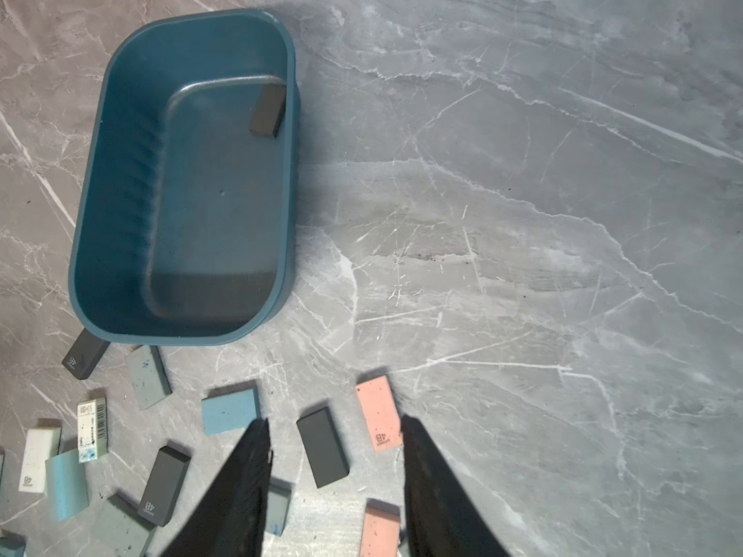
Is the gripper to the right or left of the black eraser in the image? right
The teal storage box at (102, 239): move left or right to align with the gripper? right
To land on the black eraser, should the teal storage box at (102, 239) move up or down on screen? down
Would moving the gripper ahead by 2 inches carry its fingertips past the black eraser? no
